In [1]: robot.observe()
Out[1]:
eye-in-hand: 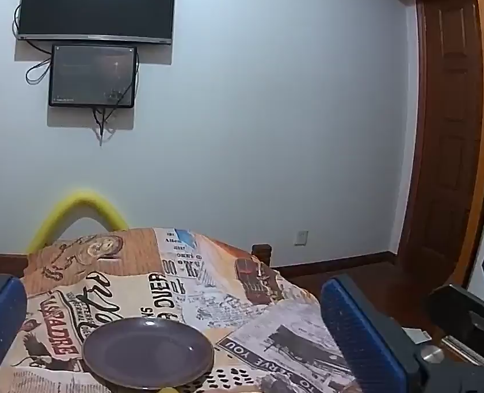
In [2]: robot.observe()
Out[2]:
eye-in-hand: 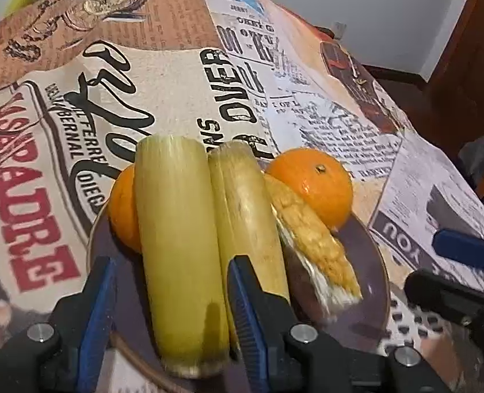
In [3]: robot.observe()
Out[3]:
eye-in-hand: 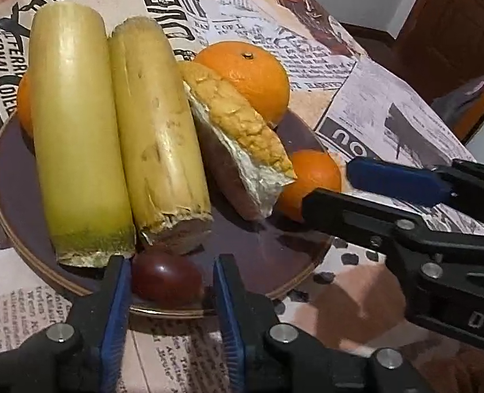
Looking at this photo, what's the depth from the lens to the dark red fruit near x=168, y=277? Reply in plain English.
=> It's roughly 0.12 metres from the lens.
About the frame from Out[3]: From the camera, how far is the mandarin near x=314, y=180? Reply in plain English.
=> Approximately 0.17 metres.
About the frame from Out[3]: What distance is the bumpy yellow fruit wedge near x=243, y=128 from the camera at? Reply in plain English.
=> I'd estimate 0.16 metres.
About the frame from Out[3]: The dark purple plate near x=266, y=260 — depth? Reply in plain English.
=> Close to 0.17 metres.
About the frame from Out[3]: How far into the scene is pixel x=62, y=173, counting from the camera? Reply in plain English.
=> 0.12 metres or so.
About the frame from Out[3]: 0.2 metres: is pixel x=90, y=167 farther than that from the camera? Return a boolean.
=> False
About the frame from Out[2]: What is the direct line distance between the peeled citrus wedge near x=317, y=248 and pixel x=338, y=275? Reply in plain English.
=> Around 0.02 metres.
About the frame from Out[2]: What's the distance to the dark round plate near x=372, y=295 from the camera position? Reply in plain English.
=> The dark round plate near x=372, y=295 sits about 0.22 metres away.
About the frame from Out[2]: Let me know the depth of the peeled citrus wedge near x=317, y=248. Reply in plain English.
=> 0.18 metres from the camera.
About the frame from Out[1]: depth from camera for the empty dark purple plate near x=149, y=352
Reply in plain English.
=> Somewhere near 0.50 metres.
